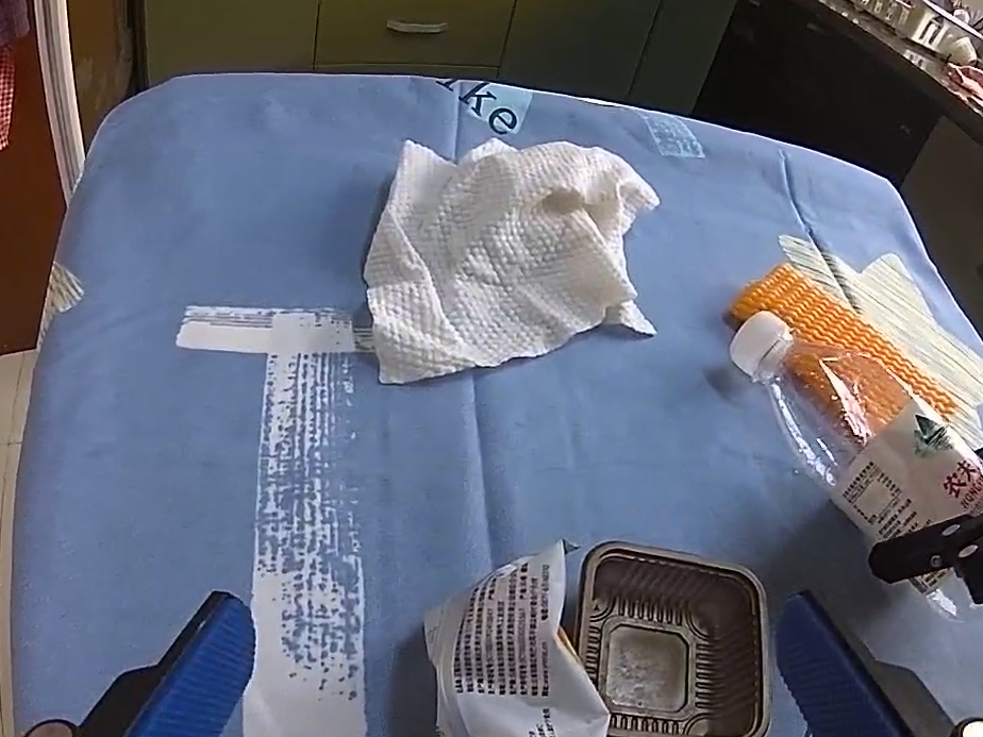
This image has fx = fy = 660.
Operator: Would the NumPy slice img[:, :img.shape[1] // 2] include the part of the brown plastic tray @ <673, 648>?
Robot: no
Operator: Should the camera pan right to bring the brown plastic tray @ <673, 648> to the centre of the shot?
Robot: yes
